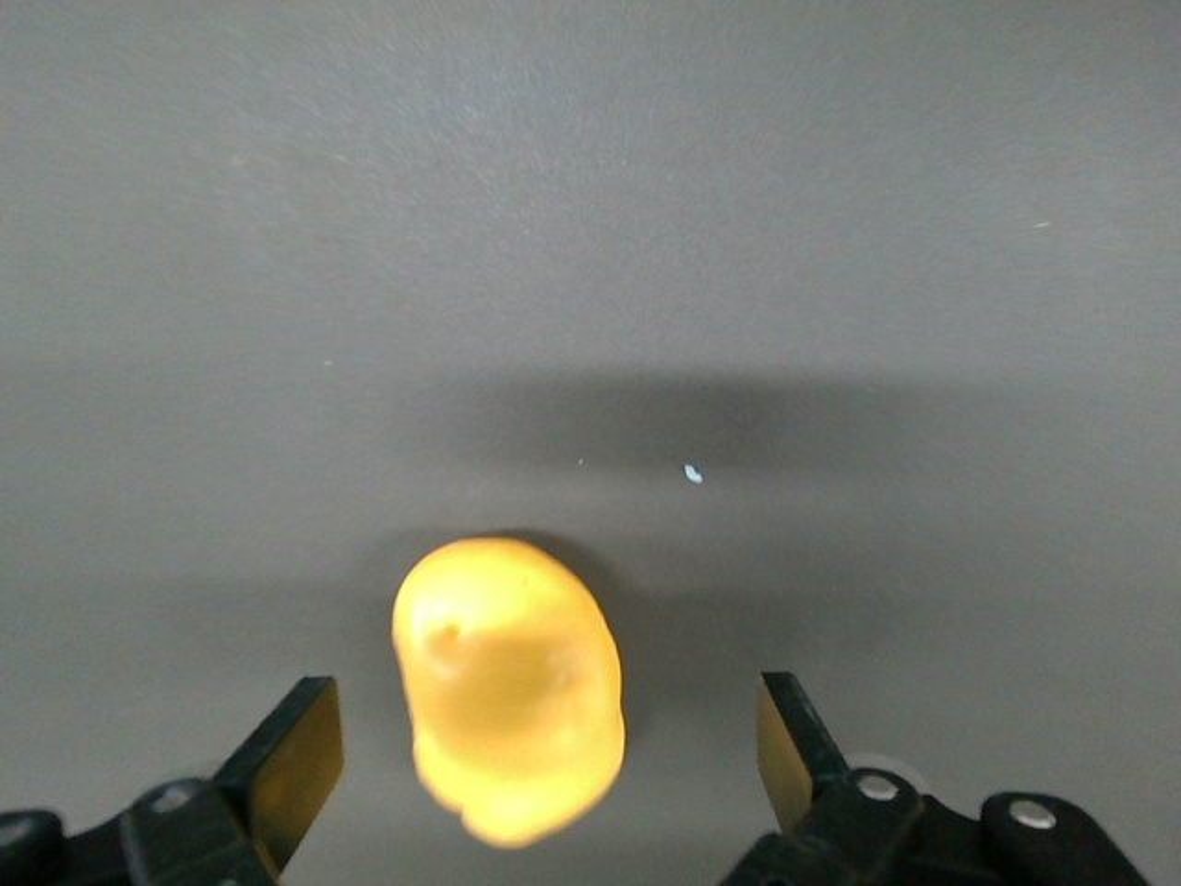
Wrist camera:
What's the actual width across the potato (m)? 0.065
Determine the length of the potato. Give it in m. 0.095
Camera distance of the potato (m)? 0.204
